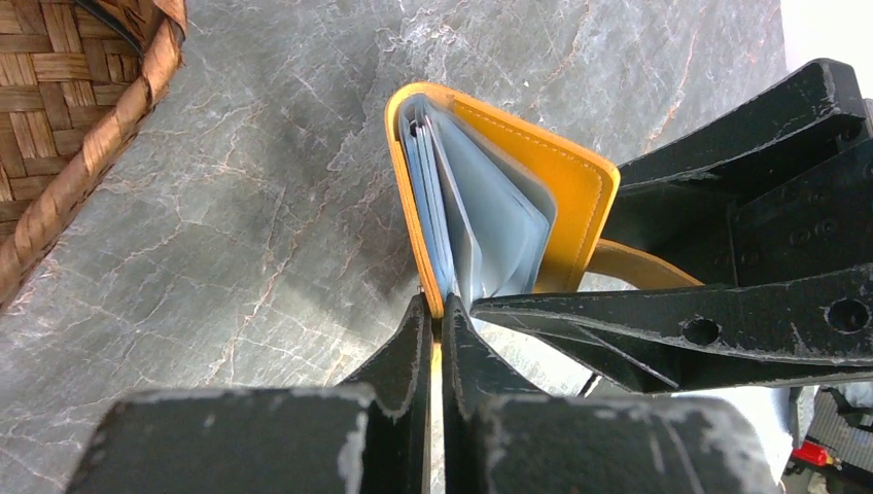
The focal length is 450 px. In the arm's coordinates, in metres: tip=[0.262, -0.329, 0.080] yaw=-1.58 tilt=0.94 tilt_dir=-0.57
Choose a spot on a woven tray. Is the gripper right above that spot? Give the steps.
Woven tray: pixel (89, 50)
Going straight down, the gripper lands at: (348, 273)
Offset right in the picture ≈ -0.089 m
Offset up in the picture ≈ 0.081 m
Picture right, in the arm's axes = (cos(yaw), sin(yaw)) = (cos(-1.58), sin(-1.58)) = (-0.009, -1.000)
Picture up, in the arm's axes = (-sin(yaw), cos(yaw)) = (1.000, -0.009)
Move = offset right × picture right + offset up × picture up = -0.089 × (-0.009, -1.000) + 0.081 × (1.000, -0.009) = (0.082, 0.088) m
New position = tip + move = (0.262, -0.329) + (0.082, 0.088) = (0.344, -0.241) m
Length of the move = √(0.082² + 0.088²) = 0.120 m
Lined up (within 0.02 m)? 0.120 ≥ 0.02, so no
